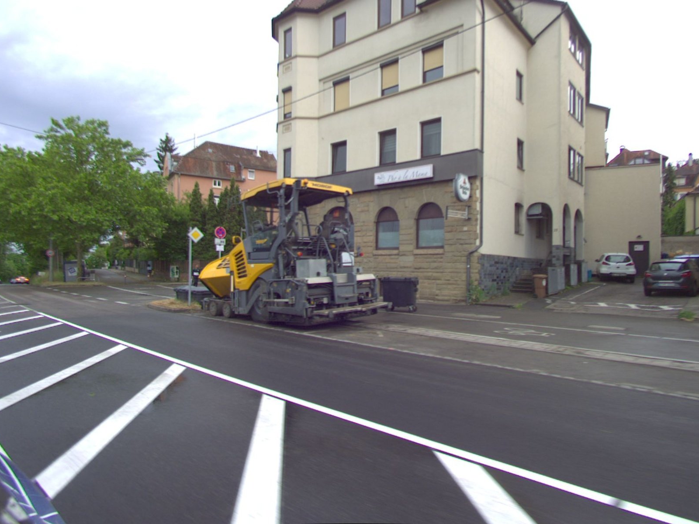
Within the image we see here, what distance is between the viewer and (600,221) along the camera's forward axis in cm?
2729

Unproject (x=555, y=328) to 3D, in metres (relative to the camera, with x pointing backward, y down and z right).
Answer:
(-10.83, 1.62, 5.20)

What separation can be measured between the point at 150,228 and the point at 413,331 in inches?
1184

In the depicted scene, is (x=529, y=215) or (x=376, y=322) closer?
(x=376, y=322)

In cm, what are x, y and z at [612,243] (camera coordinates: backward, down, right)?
(-2698, -116, 1651)

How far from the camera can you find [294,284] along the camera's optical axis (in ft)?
36.3

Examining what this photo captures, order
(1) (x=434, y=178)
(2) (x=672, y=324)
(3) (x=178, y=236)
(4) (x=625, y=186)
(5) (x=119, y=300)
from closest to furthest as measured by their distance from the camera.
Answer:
1. (2) (x=672, y=324)
2. (1) (x=434, y=178)
3. (5) (x=119, y=300)
4. (4) (x=625, y=186)
5. (3) (x=178, y=236)

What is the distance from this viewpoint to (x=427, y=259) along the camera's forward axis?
60.6ft

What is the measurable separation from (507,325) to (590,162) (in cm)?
2168

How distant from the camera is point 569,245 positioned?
71.9 feet

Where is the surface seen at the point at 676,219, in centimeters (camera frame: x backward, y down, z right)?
(-3890, -374, 2971)

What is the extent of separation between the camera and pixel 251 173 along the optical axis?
58.4 metres

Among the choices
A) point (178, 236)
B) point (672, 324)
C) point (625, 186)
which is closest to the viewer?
point (672, 324)

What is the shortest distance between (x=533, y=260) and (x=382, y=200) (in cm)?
842

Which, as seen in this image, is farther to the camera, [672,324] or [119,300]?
[119,300]

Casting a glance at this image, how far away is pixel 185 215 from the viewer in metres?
39.6

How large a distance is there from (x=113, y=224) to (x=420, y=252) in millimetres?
26775

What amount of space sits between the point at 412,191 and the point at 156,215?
25287 millimetres

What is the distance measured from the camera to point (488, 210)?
1809 centimetres

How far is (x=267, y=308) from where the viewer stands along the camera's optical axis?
11.7m

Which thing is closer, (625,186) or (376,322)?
(376,322)

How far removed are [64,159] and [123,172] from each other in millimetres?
4906

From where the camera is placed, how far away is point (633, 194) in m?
26.5
